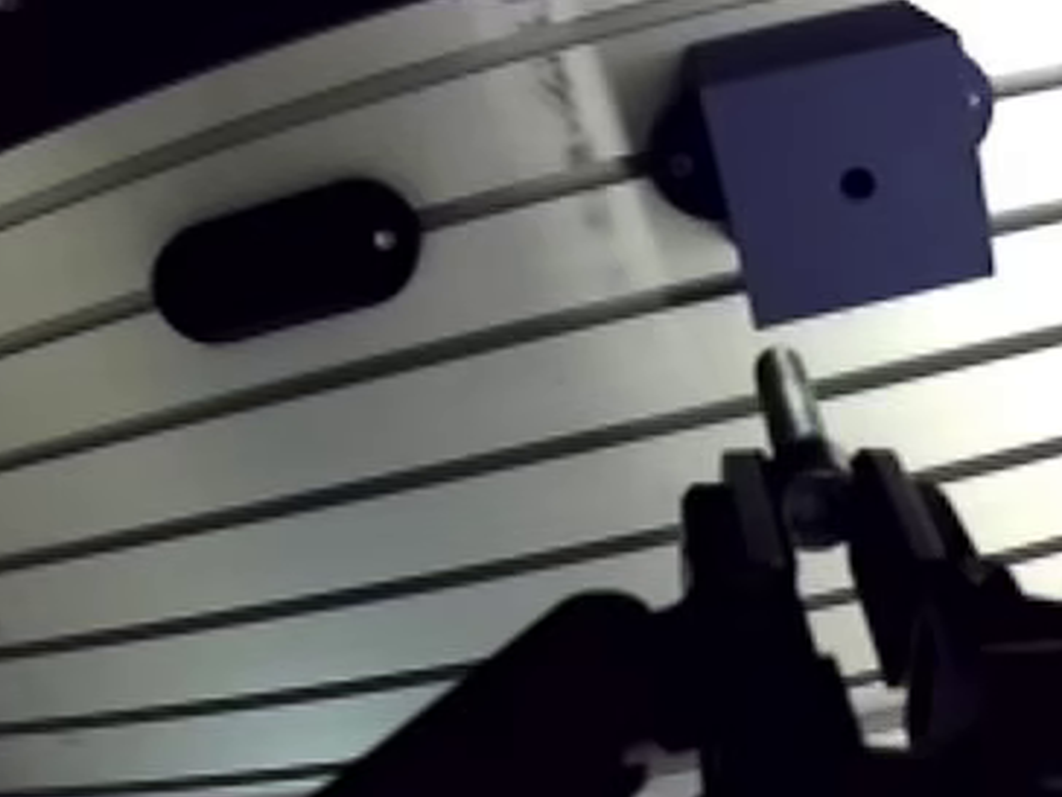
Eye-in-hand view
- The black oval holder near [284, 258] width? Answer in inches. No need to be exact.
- 2 inches
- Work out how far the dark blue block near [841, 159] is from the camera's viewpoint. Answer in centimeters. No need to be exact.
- 30 centimeters
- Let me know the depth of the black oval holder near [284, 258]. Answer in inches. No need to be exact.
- 15 inches
